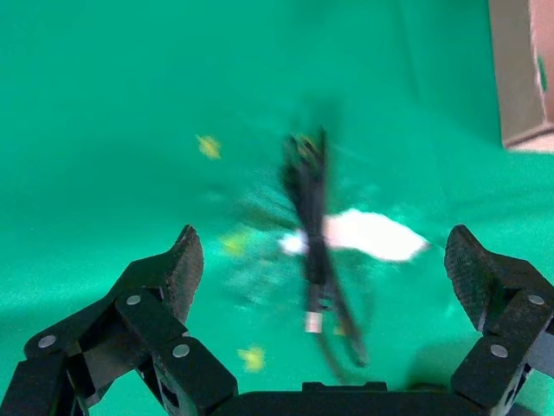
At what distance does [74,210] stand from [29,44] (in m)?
0.112

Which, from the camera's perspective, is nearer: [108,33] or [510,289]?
[510,289]

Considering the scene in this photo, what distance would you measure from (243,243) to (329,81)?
131 mm

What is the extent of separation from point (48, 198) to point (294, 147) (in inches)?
6.25

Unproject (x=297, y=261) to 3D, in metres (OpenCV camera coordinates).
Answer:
(0.014, 0.035, 0.250)

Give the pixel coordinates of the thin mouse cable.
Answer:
(313, 234)

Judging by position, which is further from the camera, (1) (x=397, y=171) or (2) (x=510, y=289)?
(1) (x=397, y=171)

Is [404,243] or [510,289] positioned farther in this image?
[404,243]

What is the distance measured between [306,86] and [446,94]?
0.108 m

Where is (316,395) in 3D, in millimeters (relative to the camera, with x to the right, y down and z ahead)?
(7, 35, 69)

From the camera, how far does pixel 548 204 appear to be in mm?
278

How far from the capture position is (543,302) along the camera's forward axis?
91mm

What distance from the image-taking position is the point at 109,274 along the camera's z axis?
236 mm

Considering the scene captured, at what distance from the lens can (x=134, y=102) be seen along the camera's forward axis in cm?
25.3

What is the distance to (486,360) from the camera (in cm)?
7.4

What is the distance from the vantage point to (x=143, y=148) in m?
0.249

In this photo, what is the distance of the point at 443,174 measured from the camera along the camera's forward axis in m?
0.271

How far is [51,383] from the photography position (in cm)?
7.7
